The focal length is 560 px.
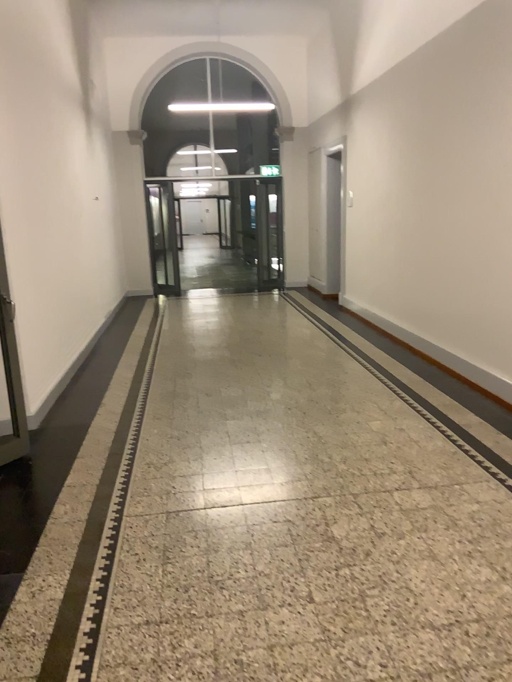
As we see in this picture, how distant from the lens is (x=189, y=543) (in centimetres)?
265

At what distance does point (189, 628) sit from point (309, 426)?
6.70 feet

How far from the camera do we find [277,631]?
2078mm

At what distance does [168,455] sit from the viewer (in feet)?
11.8

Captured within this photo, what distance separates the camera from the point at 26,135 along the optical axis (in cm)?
431

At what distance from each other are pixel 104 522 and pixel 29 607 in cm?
64

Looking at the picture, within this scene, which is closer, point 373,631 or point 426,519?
point 373,631

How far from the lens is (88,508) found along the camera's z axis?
2982 millimetres

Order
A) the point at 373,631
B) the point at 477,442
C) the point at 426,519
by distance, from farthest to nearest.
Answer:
the point at 477,442
the point at 426,519
the point at 373,631

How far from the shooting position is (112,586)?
237cm

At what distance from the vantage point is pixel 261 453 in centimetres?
360

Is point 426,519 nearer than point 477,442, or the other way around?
point 426,519

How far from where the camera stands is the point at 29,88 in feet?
14.5

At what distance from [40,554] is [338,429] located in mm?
2097

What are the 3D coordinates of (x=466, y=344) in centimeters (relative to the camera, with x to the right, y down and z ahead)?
(179, 9, 478)

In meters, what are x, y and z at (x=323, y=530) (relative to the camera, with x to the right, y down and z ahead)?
(0.33, 0.95, 2.72)

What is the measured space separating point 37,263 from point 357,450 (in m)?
2.82

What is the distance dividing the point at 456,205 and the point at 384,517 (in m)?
3.01

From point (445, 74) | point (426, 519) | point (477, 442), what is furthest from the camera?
point (445, 74)

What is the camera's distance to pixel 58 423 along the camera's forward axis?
166 inches

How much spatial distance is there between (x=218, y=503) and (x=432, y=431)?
1635 mm

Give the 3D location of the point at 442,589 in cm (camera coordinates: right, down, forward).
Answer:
(76, 103, 228)

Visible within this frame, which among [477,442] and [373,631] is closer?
[373,631]
